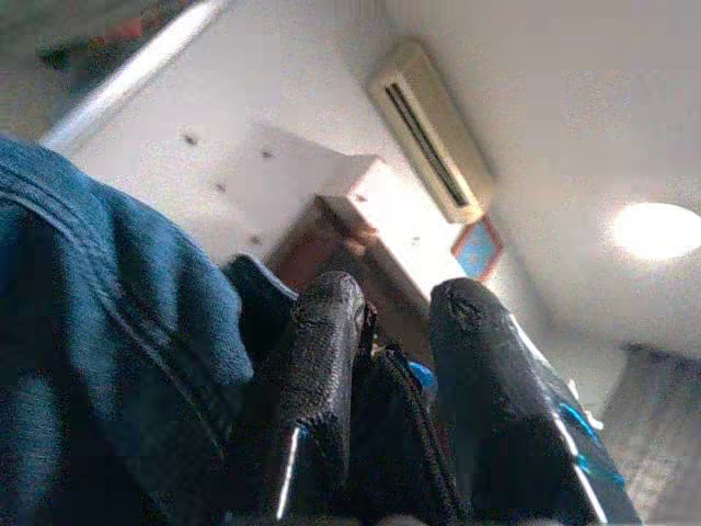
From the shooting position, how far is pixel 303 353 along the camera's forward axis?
6.7 centimetres

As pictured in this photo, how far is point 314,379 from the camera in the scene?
2.50 inches

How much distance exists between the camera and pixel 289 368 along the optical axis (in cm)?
6.5

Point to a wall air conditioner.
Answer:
[431, 125]

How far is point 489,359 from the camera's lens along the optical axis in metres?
0.069
